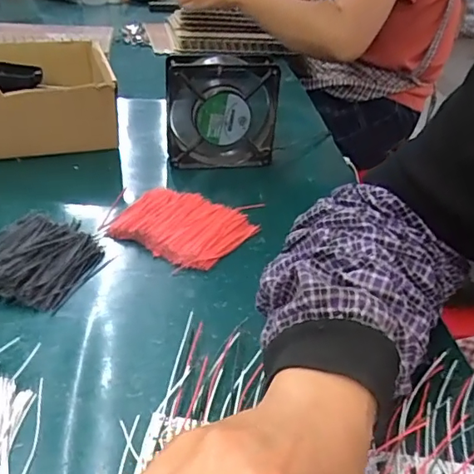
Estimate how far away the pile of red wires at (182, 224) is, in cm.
48.6
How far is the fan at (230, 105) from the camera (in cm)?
57.4
